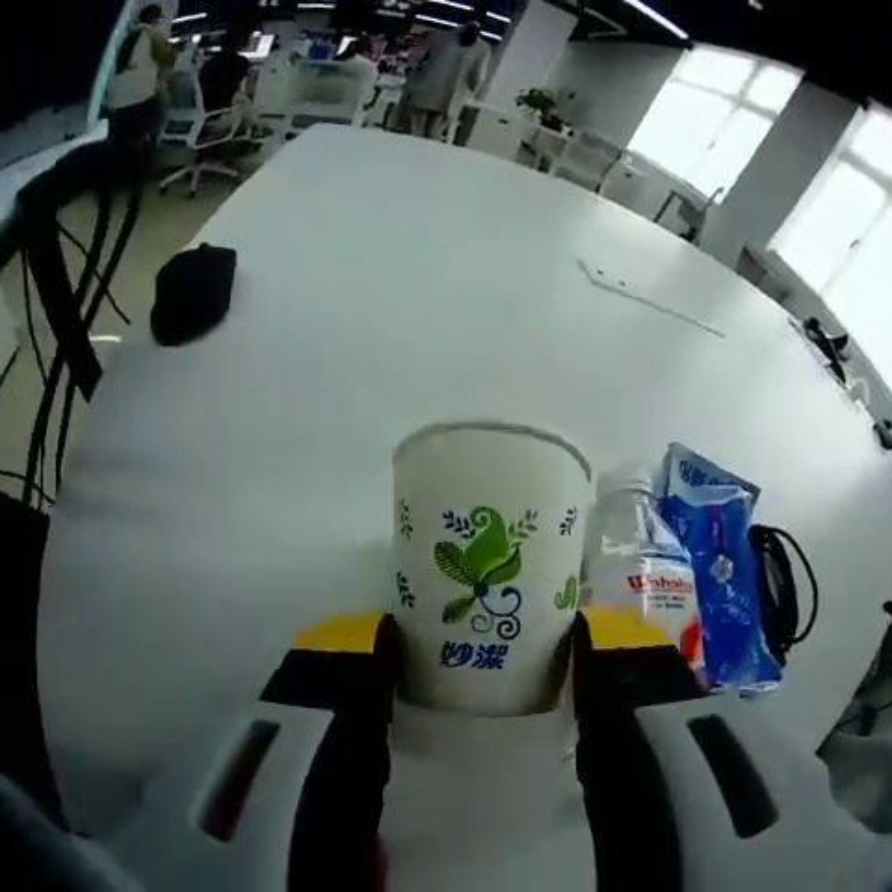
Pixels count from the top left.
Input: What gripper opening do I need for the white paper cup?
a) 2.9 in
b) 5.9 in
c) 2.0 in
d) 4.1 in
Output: c
